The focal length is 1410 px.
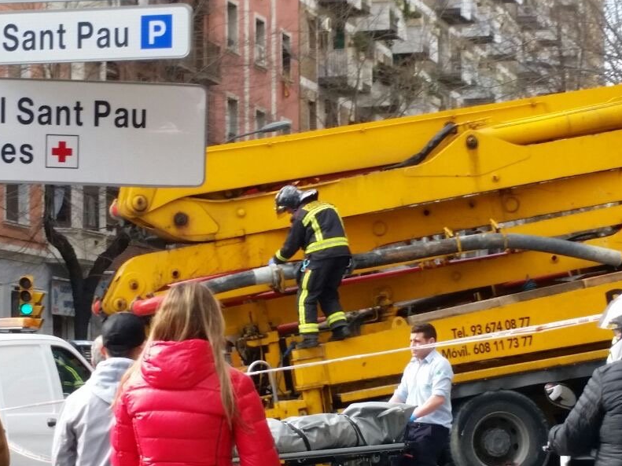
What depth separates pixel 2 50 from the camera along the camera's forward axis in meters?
5.32

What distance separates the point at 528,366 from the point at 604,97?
2.76 metres

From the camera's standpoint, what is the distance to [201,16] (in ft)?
112

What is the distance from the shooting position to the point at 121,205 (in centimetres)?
1260

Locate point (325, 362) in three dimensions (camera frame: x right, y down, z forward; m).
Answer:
(0.13, 1.15, 12.51)

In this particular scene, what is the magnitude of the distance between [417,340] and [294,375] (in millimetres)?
2890

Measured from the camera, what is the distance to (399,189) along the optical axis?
511 inches

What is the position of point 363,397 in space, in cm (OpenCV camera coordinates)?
(47, 147, 1265)

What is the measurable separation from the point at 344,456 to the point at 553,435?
187 cm

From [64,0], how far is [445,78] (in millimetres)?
38880

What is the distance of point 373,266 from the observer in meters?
12.8

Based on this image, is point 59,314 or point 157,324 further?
point 59,314

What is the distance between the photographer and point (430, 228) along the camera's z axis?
13367mm

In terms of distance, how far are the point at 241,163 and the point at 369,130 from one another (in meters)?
1.27

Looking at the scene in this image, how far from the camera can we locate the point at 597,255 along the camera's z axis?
43.0 ft

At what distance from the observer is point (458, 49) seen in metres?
47.3

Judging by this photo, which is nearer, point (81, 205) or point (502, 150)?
point (502, 150)

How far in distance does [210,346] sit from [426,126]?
893cm

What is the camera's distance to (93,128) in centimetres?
537

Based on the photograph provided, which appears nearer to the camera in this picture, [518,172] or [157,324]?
[157,324]

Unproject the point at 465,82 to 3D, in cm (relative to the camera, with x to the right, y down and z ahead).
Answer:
(474, -460, 4345)

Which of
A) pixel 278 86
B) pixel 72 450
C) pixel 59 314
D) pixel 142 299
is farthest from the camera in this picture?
pixel 278 86

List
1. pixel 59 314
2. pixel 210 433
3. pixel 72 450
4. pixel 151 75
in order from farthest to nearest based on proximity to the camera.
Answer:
pixel 59 314, pixel 151 75, pixel 72 450, pixel 210 433
